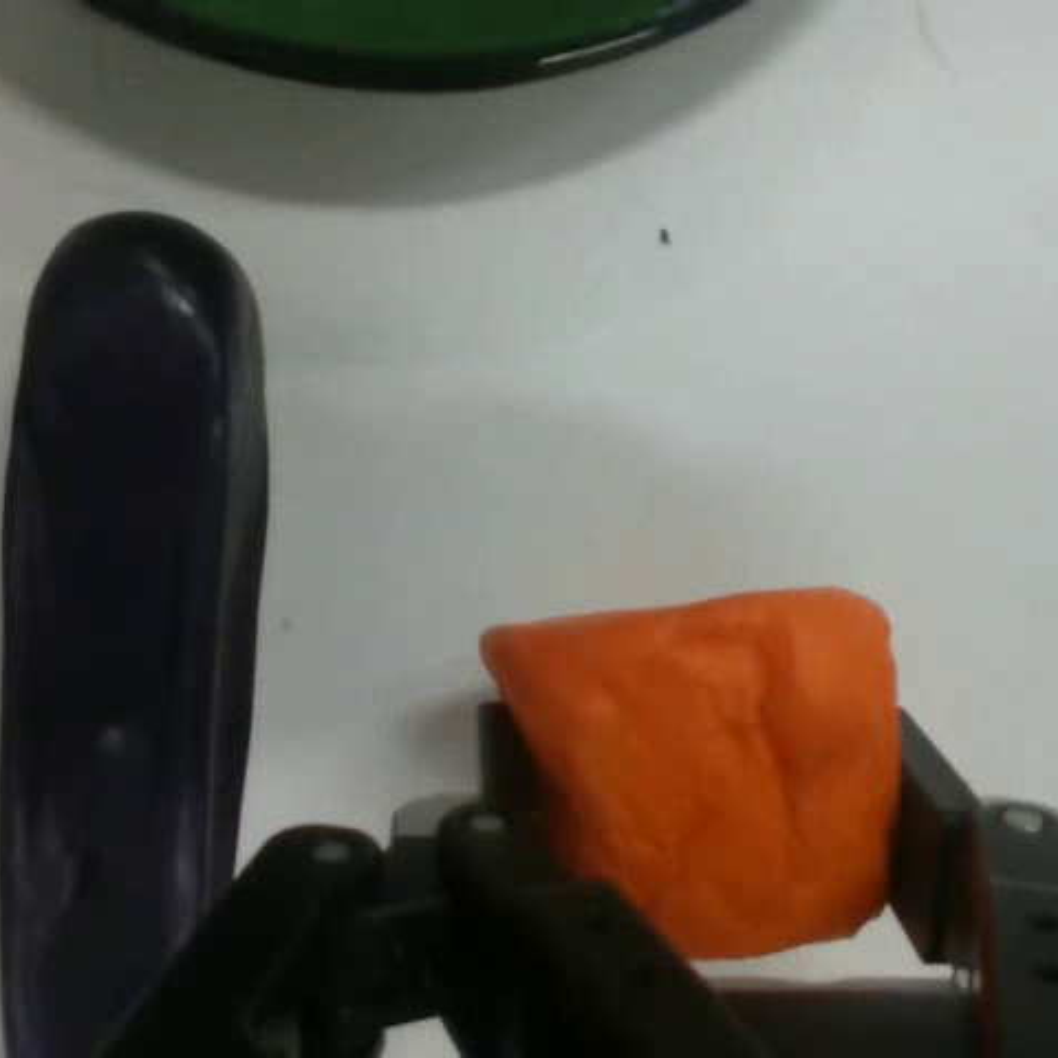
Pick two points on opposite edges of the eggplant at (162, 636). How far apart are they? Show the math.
Physical span ≈ 4.3 cm
Opposite edges: (3, 633), (254, 638)
Span in pixels = sqrt((254 - 3)^2 + (638 - 633)^2) = 251 px
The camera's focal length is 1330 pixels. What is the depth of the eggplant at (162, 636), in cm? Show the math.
Distance from the camera = focal length * physical span / span in pixels = 1330 * 4.3 / 251 = 22.8 cm
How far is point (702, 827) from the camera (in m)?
0.148
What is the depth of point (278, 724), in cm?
24.9
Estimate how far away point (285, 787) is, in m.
0.248
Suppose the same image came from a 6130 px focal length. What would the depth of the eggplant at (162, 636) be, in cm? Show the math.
Distance from the camera = focal length * physical span / span in pixels = 6130 * 4.3 / 251 = 105.0 cm
